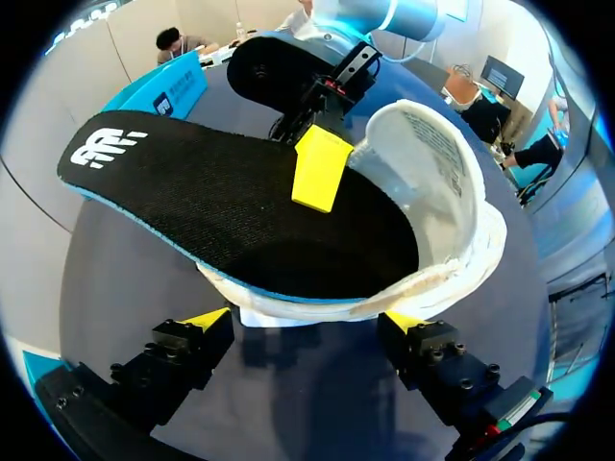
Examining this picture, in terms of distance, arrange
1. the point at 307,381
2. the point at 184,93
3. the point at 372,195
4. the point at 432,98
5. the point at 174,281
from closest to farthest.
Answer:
1. the point at 372,195
2. the point at 307,381
3. the point at 174,281
4. the point at 184,93
5. the point at 432,98

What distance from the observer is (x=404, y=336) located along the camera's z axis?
7.4 cm

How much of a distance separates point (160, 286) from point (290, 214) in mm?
201

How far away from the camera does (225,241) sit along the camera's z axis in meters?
0.07

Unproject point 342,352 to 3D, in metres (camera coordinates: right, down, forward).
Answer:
(0.032, 0.103, 0.154)

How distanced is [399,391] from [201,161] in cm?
22.7

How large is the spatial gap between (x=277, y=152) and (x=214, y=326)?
0.09 m

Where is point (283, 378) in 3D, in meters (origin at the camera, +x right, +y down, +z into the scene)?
(-0.019, 0.126, 0.146)

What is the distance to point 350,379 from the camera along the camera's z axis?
14.2cm

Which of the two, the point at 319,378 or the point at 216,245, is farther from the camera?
the point at 319,378

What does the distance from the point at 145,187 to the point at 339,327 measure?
17.2cm

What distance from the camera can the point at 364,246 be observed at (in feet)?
0.34

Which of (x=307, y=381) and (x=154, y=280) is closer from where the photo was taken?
(x=307, y=381)

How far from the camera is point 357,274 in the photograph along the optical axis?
0.10 metres

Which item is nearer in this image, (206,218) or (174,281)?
(206,218)

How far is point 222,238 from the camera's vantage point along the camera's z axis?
2.81 inches

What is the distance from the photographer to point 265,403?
0.13 m

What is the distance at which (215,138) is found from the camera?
8.3cm

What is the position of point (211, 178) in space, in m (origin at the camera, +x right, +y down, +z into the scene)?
(-0.039, -0.024, 0.076)

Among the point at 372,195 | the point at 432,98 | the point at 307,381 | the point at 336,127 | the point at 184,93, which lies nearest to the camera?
the point at 336,127

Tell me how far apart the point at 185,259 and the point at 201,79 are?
1.717 ft

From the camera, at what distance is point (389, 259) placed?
10.8 centimetres
